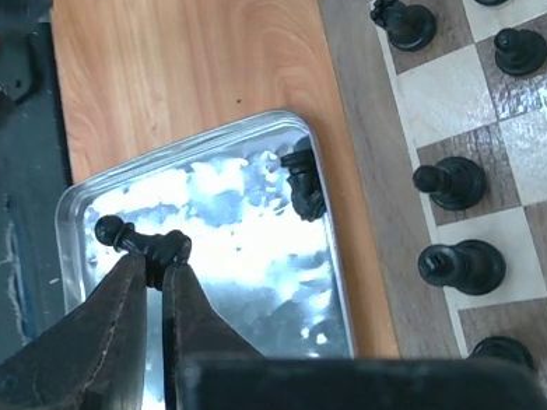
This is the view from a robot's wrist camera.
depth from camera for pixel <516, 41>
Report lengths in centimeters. 21.5 cm
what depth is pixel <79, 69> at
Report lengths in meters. 0.395 m
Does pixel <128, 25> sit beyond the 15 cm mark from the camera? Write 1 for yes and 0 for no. 1
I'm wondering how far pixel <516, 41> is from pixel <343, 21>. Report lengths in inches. 2.8 in
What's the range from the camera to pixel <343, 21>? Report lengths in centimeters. 26.0 cm
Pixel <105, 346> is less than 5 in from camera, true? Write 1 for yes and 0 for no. 1
